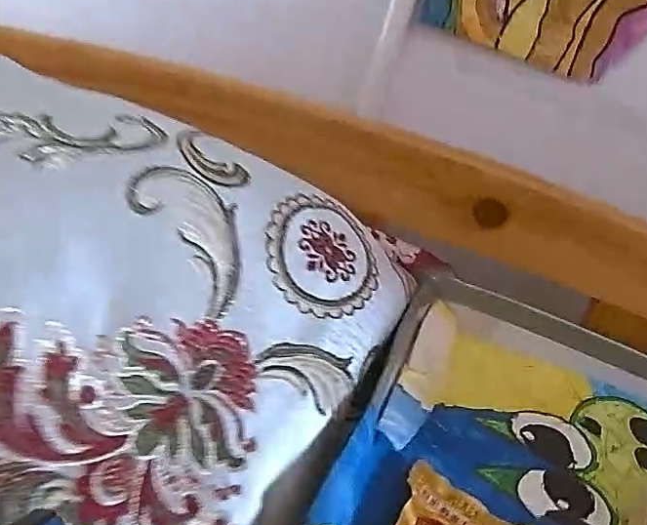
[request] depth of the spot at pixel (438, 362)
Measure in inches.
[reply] 16 inches
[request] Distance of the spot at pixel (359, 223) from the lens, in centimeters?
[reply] 41 centimeters
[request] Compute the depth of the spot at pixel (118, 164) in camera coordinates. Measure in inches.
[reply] 13 inches
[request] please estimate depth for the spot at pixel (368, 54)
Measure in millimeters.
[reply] 480 millimeters
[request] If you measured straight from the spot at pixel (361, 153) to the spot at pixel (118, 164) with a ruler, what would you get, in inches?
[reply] 6 inches
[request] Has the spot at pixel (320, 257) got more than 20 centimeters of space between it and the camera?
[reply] yes
